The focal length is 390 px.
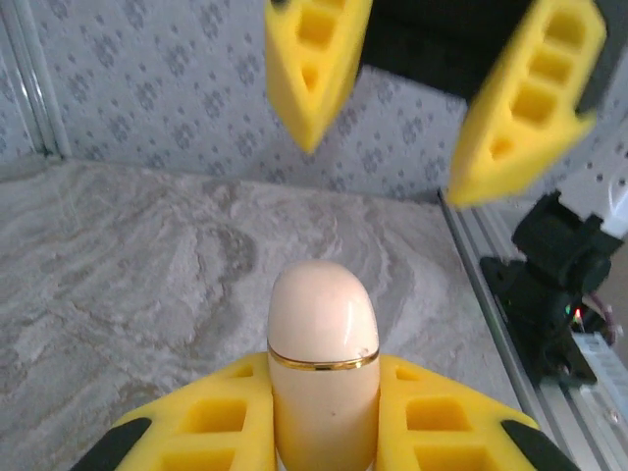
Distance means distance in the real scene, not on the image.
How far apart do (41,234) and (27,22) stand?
1.185ft

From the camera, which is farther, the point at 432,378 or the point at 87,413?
the point at 87,413

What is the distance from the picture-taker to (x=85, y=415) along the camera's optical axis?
310 mm

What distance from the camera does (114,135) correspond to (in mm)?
698

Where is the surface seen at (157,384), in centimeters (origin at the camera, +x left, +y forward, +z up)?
(13.7, 34.0, -13.2)

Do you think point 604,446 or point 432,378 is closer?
point 432,378

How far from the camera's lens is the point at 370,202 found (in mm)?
642

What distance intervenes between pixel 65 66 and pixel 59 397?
1.831 ft

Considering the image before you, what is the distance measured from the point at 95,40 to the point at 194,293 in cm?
46.5

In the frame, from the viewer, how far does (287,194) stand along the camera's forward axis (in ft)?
2.06

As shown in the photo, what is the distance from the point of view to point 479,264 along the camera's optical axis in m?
0.54

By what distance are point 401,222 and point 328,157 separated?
0.621 feet

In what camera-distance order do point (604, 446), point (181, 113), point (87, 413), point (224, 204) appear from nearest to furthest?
point (87, 413), point (604, 446), point (224, 204), point (181, 113)

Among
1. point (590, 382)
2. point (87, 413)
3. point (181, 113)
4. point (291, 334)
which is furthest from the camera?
point (181, 113)

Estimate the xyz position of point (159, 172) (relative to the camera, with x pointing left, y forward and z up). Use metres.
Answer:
(0.253, 0.635, 0.105)

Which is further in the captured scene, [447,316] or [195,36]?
[195,36]

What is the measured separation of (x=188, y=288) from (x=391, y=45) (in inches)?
14.44

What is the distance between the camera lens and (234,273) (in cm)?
46.6

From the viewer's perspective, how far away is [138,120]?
679 millimetres

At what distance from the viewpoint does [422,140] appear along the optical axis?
26.45 inches

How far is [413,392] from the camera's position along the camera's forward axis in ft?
0.23

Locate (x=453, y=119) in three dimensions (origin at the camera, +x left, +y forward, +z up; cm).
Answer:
(-24.0, 64.7, 19.6)

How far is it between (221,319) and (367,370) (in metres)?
0.36
